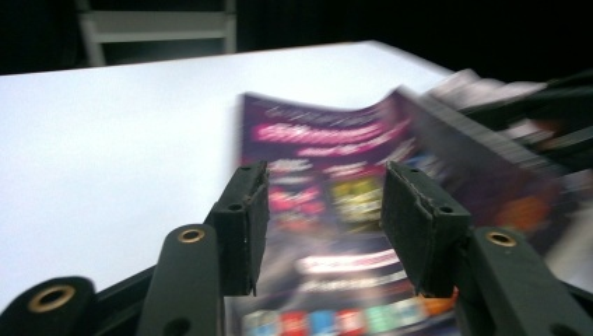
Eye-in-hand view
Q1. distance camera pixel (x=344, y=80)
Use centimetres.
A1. Somewhere near 43.3 cm.

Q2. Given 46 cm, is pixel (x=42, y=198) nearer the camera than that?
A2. Yes.

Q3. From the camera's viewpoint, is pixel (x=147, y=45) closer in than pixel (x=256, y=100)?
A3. No.

